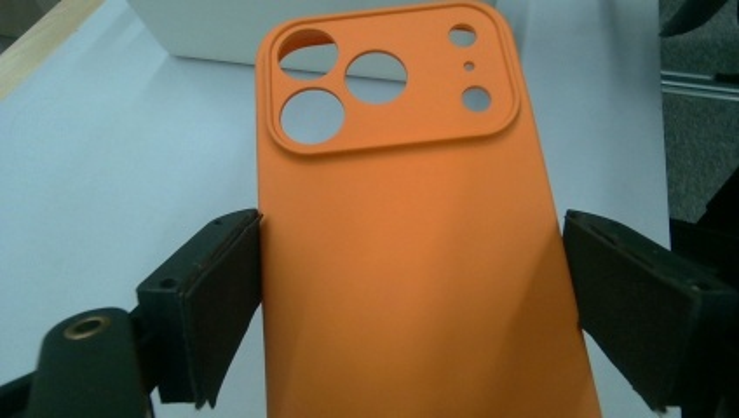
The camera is 20.1 cm above the table.
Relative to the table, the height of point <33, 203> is 0.0 cm.
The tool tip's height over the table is 9.8 cm.
